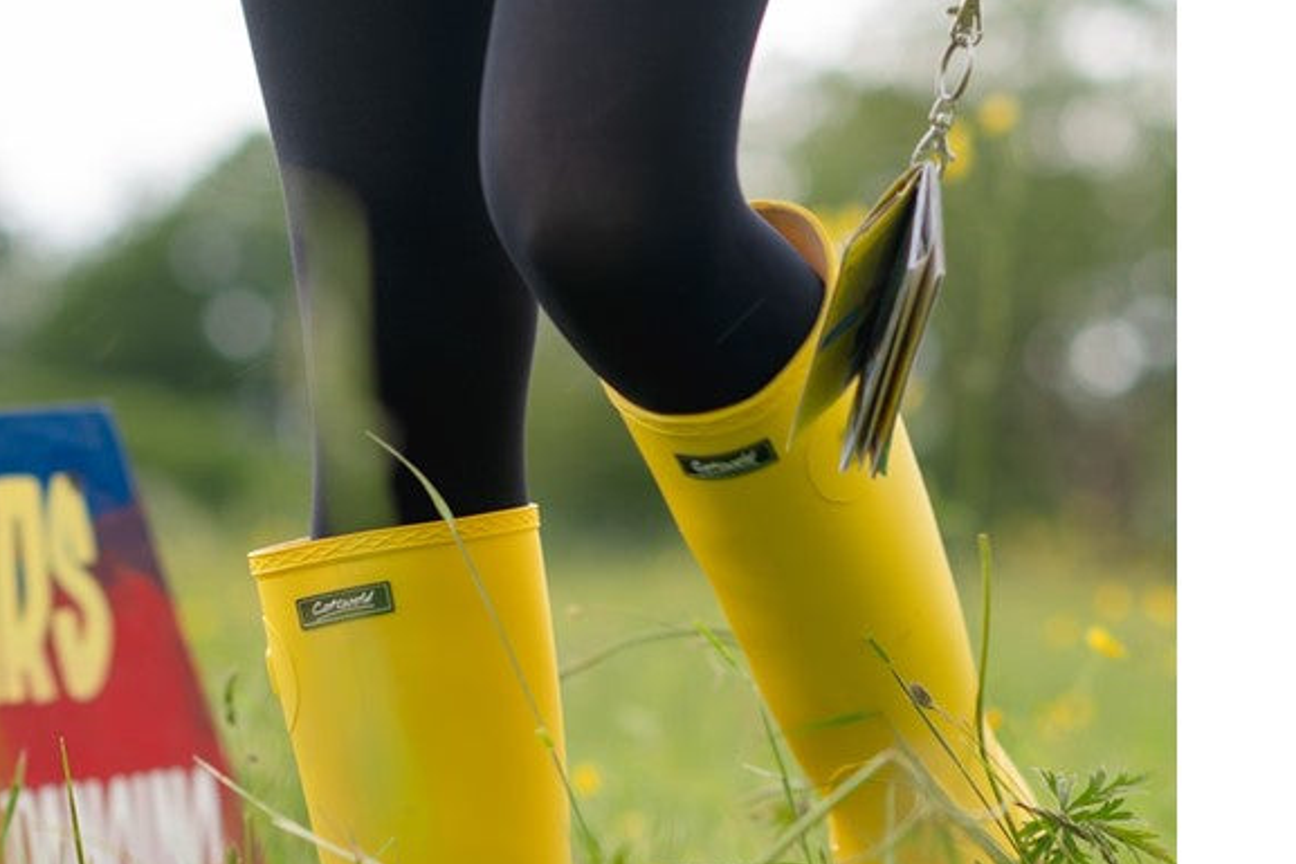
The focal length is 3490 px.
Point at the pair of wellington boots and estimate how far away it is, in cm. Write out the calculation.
Pixel: (488, 728)
Opposite edges: (293, 728), (987, 734)
Apparent size = sqrt((987 - 293)**2 + (734 - 728)**2) = 694 px
True size ~ 32.1 cm
Depth = focal length * true size / apparent size = 3490 * 32.1 / 694 = 161.4 cm
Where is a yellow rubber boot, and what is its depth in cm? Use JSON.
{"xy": [854, 694], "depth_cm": 159.7}
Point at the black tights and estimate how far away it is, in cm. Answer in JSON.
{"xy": [522, 70], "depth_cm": 146.1}
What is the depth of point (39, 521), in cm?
227.9
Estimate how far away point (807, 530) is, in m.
1.56
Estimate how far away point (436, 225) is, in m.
1.59
